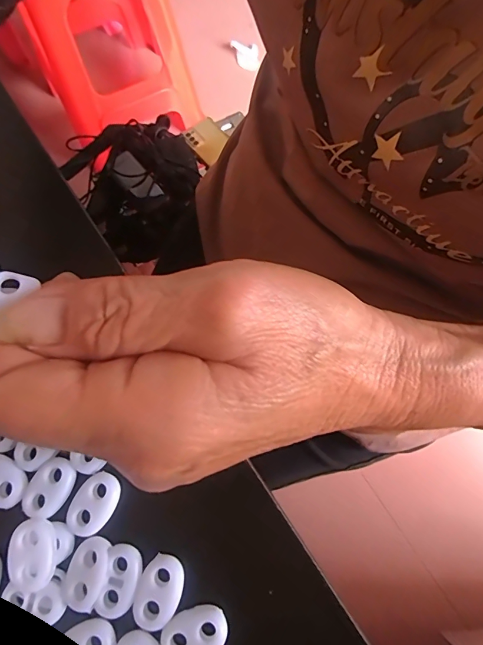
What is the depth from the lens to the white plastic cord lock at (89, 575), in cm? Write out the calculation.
Edges: (102, 537), (72, 610)
Real size across the line of sight ≈ 2.8 cm
Size in the image = √((102 − 72)² + (610 − 537)²) = 79 px
Focal length ≈ 390 px
Distance from the camera = focal length × real size / size in the image = 390 × 2.8 / 79 = 13.8 cm
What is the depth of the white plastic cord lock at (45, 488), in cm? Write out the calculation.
Edges: (66, 459), (31, 517)
Real size across the line of sight ≈ 2.6 cm
Size in the image = √((66 − 31)² + (517 − 459)²) = 68 px
Distance from the camera = focal length × real size / size in the image = 390 × 2.6 / 68 = 14.9 cm
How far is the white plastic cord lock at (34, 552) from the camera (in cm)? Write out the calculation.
Edges: (33, 518), (29, 594)
Real size across the line of sight ≈ 2.6 cm
Size in the image = √((33 − 29)² + (594 − 518)²) = 76 px
Distance from the camera = focal length × real size / size in the image = 390 × 2.6 / 76 = 13.3 cm
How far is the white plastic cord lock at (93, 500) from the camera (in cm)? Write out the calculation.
Edges: (114, 475), (74, 534)
Real size across the line of sight ≈ 2.7 cm
Size in the image = √((114 − 74)² + (534 − 475)²) = 71 px
Distance from the camera = focal length × real size / size in the image = 390 × 2.7 / 71 = 14.8 cm
